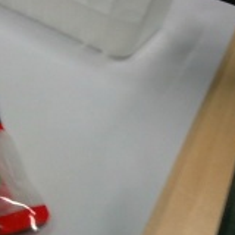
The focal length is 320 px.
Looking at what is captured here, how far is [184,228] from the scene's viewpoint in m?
0.25

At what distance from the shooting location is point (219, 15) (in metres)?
0.49

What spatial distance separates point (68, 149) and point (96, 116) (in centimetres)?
4.6

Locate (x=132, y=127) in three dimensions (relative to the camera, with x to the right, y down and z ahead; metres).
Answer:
(0.014, 0.009, 0.290)

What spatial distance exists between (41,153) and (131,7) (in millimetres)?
175

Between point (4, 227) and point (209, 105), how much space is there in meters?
0.26

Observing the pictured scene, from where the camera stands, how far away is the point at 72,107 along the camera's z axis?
292 millimetres

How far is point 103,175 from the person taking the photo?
247mm

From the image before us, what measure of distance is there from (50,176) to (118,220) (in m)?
0.06

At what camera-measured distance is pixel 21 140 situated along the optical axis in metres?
0.25

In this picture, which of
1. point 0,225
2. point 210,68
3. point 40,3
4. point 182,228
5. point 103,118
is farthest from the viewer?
point 210,68

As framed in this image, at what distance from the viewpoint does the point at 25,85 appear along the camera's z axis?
0.30 meters

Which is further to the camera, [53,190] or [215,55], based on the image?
[215,55]

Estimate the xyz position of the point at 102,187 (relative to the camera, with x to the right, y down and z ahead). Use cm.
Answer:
(-1.2, 5.2, 23.9)

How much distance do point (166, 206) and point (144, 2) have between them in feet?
0.67

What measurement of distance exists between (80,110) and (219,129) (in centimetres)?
14.9

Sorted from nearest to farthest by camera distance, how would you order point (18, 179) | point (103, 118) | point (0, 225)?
point (0, 225) < point (18, 179) < point (103, 118)

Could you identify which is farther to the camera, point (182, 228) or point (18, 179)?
point (182, 228)

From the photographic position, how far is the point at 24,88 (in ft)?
0.97

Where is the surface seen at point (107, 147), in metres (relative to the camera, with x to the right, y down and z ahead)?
(-0.008, 0.025, 0.268)

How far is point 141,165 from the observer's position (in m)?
0.26

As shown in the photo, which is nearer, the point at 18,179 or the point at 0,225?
the point at 0,225

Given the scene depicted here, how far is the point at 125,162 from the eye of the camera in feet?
0.86
